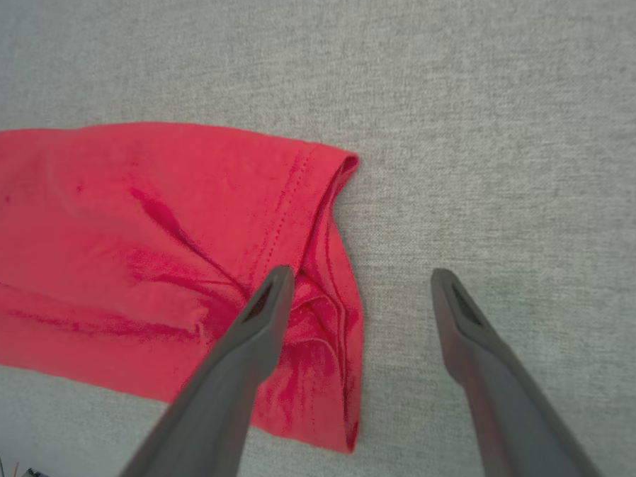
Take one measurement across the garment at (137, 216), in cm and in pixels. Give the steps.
Physical span ≈ 13.4 cm
Endpoints: (107, 388), (154, 123)
Apparent span = √((154 - 107)² + (388 - 123)²) = 269 px
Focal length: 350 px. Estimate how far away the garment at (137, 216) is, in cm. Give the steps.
Depth = focal length · physical span / apparent span = 350 · 13.4 / 269 = 17.4 cm
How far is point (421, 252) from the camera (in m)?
0.130
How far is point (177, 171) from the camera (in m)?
0.154
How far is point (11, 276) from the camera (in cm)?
18.7
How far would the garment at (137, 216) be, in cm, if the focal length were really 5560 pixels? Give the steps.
Depth = focal length · physical span / apparent span = 5560 · 13.4 / 269 = 277.0 cm
